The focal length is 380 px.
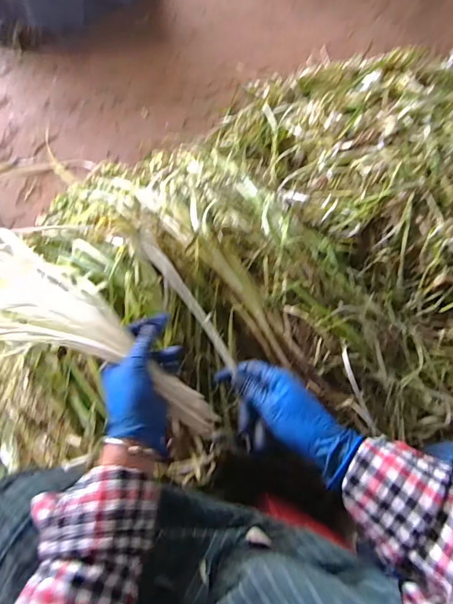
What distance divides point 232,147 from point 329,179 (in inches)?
11.83

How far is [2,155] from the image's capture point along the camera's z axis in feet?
4.039

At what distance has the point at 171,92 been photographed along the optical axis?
1260 millimetres

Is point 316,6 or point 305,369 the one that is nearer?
point 305,369

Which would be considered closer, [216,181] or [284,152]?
[216,181]

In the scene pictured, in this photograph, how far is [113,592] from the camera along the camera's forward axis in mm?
340

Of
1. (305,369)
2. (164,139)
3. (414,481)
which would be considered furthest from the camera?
(164,139)

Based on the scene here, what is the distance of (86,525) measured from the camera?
1.143 feet

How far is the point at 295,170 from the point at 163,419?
0.797 meters

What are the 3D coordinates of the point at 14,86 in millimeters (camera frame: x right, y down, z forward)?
(-769, -788, 1332)

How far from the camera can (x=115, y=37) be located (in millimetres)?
1419

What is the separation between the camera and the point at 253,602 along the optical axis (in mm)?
328

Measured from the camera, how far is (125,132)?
1.211 meters

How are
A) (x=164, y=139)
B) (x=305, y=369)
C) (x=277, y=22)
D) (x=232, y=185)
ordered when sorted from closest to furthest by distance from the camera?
(x=305, y=369) → (x=232, y=185) → (x=164, y=139) → (x=277, y=22)

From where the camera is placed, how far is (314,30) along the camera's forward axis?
134.2 cm

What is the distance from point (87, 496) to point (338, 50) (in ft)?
5.009

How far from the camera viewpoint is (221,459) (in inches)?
23.41

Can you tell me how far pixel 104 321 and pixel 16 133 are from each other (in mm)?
1165

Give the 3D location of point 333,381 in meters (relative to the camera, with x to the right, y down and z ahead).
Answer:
(0.175, 0.123, 0.640)

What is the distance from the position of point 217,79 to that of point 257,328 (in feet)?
3.444

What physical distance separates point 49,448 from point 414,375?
0.645 meters

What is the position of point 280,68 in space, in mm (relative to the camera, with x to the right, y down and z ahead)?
(199, -857, 1298)
